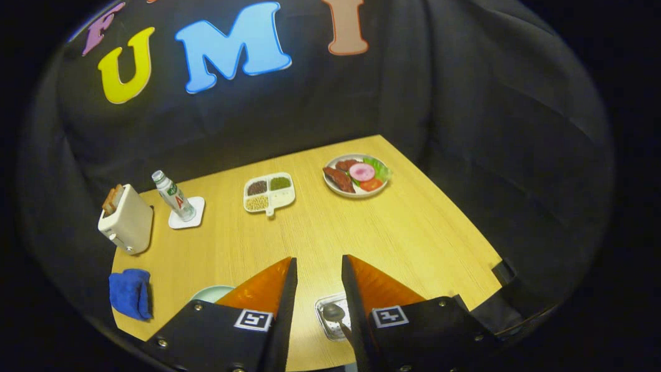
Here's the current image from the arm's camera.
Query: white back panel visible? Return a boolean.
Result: false
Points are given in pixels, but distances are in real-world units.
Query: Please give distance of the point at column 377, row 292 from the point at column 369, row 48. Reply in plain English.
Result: ~0.703 metres
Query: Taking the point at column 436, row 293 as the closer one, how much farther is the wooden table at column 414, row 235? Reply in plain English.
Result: The wooden table at column 414, row 235 is 0.138 metres farther back.
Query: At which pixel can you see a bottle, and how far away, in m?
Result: column 173, row 196, 0.395 metres
